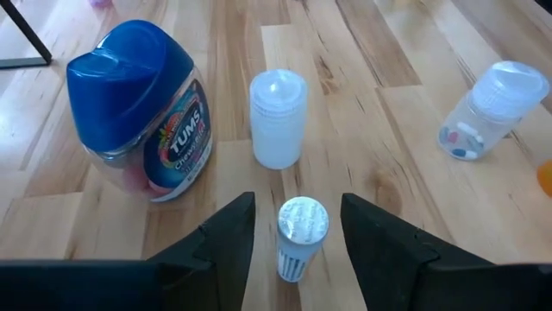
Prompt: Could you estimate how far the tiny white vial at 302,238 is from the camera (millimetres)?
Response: It's 93 mm away.

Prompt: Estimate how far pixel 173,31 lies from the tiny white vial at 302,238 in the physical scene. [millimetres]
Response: 272 mm

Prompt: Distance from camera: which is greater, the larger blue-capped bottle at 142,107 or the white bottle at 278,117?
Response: The more distant is the white bottle.

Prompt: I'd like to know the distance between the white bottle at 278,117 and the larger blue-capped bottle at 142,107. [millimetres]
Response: roughly 66 mm

